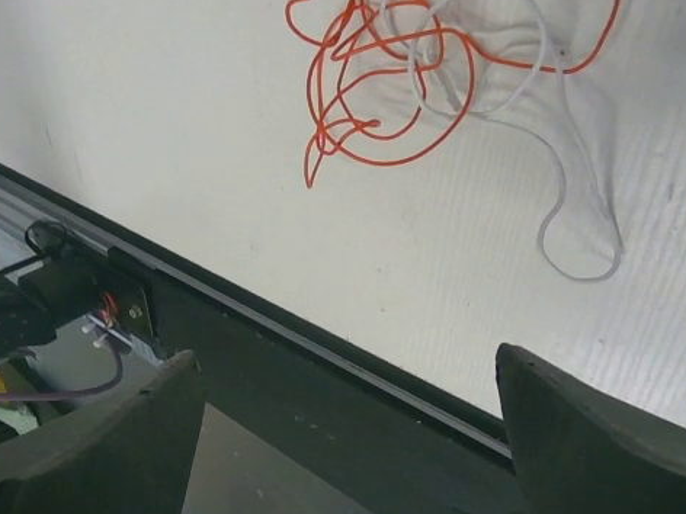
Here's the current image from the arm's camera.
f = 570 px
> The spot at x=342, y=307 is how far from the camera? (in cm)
38.6
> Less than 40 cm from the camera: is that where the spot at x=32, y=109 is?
nope
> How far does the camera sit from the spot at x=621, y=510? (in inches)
3.1
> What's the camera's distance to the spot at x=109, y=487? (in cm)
9.0
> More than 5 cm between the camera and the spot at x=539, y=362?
yep
